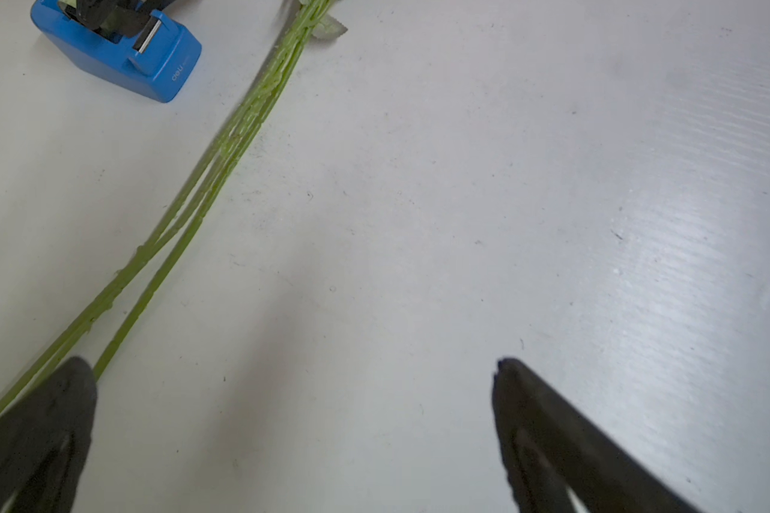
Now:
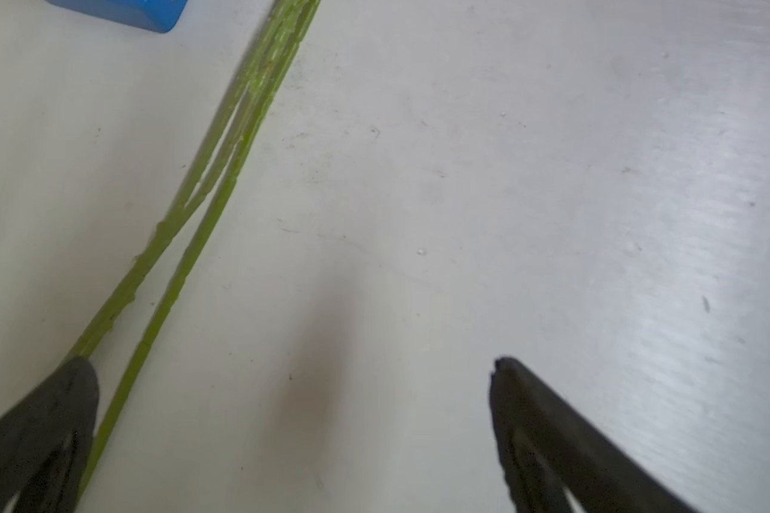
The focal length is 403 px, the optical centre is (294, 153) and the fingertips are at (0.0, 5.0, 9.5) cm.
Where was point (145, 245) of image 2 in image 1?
[126, 263]
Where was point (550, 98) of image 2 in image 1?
[433, 185]
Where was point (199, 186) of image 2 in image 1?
[174, 222]
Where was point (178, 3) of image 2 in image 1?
[178, 83]
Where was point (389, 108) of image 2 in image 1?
[321, 179]
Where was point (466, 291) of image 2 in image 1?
[362, 321]
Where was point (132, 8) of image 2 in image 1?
[142, 83]
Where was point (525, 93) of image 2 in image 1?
[417, 179]
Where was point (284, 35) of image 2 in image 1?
[251, 116]
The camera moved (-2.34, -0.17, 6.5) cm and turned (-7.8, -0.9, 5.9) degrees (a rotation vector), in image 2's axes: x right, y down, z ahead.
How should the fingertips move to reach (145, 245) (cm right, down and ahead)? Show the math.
In image 1: (126, 263)
Lens distortion: small, but non-square pixels can throw off triangulation
Depth by eye ~ 20.8 cm
Right of the camera ~ -7.7 cm
Down from the camera ~ 4.4 cm
Offset = (right, down, depth) - fingertips = (-7.7, 4.4, 20.8) - (0.0, 5.0, 9.5) = (-7.7, -0.6, 11.3) cm
If I closed now, would that point be between the fingertips? no
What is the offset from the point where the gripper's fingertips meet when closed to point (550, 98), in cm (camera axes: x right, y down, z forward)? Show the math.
In image 1: (433, 185)
Lens distortion: small
With the camera's turn undone = (433, 185) rotated by (7.8, 0.9, -5.9) degrees = (440, 115)
Disparity in x = 440 - 550 = -110 px
Pixels from centre = 440 - 294 = 146 px
Depth = (focal length * move right - pixels from centre * move ahead) / disparity = (403 * (-2.34) - 146 * 6.5) / (-110) = (-943.02 - 949) / (-110) = -1892.02 / (-110) = 17.2 cm
Right of the camera ~ 11.0 cm
Down from the camera ~ -2.2 cm
Offset = (right, down, depth) - fingertips = (11.0, -2.2, 17.2) - (0.0, 5.0, 9.5) = (11.0, -7.2, 7.7) cm
If I closed now, would that point be between the fingertips? no
